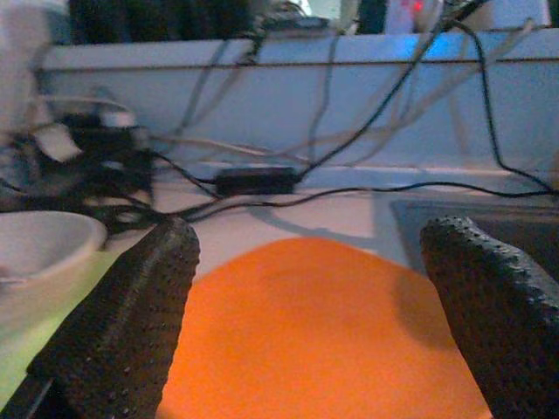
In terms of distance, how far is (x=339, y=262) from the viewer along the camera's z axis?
0.354 metres

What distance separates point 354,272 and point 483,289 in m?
0.269

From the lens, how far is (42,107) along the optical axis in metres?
0.640

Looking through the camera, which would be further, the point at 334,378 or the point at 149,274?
the point at 334,378

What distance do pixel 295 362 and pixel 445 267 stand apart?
17.7 centimetres

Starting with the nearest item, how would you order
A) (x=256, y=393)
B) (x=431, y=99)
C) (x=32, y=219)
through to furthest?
(x=256, y=393) < (x=32, y=219) < (x=431, y=99)

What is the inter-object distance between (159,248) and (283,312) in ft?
0.741

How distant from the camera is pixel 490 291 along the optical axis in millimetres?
71

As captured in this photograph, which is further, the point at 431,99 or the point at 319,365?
the point at 431,99

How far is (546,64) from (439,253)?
0.560 meters

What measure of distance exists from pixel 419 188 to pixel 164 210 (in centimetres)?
40.4

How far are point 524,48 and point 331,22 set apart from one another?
26.8cm

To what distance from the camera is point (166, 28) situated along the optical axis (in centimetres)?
63.2

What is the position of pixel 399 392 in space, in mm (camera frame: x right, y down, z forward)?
(71, 109, 212)

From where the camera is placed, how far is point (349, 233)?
1.483 feet

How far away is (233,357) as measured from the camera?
0.242 m

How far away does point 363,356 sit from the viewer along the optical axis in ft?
0.795

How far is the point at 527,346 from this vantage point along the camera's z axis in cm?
6.1

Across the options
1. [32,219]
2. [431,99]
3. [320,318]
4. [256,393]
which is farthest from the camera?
[431,99]

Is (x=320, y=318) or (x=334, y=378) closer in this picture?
(x=334, y=378)

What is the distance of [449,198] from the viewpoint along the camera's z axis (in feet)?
1.817

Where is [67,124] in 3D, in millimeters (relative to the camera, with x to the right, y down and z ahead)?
(-341, -136, 565)

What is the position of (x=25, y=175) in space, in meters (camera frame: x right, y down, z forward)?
(-0.443, -0.060, 0.613)
